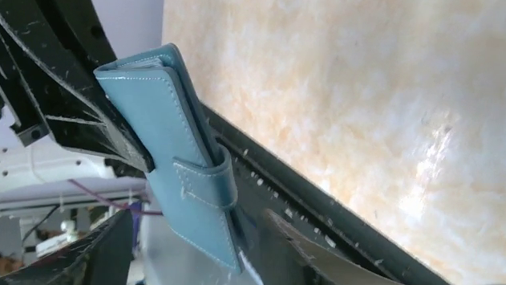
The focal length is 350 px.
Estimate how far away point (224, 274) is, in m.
0.537
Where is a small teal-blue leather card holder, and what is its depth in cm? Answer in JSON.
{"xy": [146, 83], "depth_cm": 14.3}
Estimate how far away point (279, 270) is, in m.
0.109
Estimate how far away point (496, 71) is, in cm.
19.5
